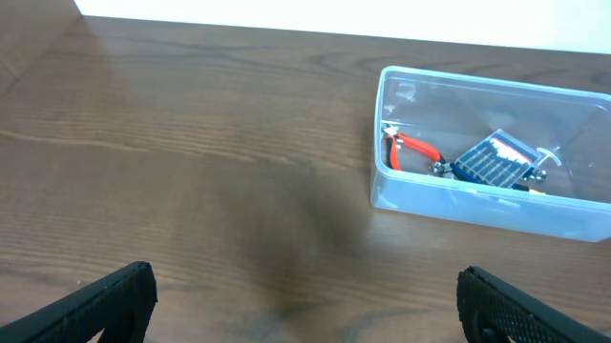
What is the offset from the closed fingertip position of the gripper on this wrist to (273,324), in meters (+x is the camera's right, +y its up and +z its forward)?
(-0.036, -0.128, 0.231)

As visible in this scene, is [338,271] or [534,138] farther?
[534,138]

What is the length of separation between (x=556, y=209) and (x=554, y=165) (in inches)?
6.37

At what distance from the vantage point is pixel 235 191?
417mm

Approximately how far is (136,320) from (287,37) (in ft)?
2.051

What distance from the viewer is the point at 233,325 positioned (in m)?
0.324

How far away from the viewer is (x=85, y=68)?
0.558 meters

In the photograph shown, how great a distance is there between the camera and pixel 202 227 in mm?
386

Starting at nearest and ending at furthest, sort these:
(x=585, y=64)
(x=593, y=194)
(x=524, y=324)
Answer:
1. (x=524, y=324)
2. (x=593, y=194)
3. (x=585, y=64)

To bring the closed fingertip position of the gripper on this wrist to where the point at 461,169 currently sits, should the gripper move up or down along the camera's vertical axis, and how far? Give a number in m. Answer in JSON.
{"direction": "up", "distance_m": 0.037}

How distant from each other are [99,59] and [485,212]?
68.9 centimetres

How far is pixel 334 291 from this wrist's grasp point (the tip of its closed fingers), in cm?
27.2

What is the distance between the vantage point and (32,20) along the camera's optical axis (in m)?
0.557

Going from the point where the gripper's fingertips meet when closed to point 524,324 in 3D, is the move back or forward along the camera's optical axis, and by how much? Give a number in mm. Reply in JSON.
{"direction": "back", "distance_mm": 30}

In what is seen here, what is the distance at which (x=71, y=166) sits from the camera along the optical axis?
17.10 inches

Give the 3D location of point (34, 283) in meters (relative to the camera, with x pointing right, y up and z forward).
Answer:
(-0.304, -0.125, 0.342)

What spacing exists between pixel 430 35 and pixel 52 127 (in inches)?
27.18

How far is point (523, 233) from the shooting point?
393 mm

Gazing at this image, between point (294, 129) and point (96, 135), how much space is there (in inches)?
11.83

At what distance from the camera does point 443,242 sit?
383 millimetres

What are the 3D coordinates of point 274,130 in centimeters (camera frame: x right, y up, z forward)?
(-5.2, 6.5, 48.3)

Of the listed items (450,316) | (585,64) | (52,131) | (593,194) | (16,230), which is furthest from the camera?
(585,64)

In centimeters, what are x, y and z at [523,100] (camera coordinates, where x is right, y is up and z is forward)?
(29.9, 9.9, 42.5)

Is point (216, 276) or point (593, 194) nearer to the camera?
point (216, 276)

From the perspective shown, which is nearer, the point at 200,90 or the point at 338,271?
the point at 338,271

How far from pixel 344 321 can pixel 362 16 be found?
54.5 cm

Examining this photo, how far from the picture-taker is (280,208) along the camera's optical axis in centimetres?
40.5
